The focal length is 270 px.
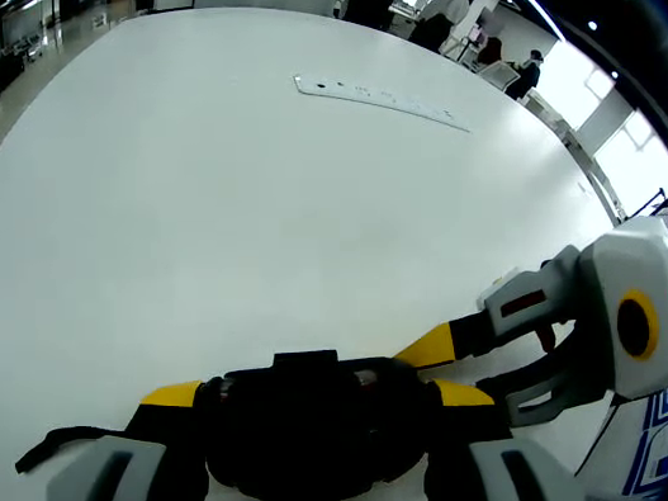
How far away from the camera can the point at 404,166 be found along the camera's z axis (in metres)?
0.262

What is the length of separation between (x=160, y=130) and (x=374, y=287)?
9.08 inches

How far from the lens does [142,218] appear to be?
5.81 inches

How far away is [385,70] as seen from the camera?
0.422m

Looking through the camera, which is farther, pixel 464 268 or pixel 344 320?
pixel 464 268

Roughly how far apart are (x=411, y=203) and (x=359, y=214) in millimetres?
60

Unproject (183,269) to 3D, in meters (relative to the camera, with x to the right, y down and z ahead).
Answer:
(-0.091, 0.010, 0.143)

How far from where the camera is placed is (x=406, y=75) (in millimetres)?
445

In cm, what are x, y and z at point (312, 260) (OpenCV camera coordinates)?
(-1.4, 0.7, 17.4)

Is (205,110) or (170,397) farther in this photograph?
(205,110)

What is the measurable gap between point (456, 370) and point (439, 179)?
0.199m

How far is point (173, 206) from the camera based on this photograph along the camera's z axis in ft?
0.525

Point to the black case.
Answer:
(313, 425)

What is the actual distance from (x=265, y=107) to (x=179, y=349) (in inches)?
9.29

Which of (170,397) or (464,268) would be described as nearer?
(170,397)

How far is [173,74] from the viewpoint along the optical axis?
0.782 ft

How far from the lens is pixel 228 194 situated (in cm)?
17.9

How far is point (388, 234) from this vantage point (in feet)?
0.679
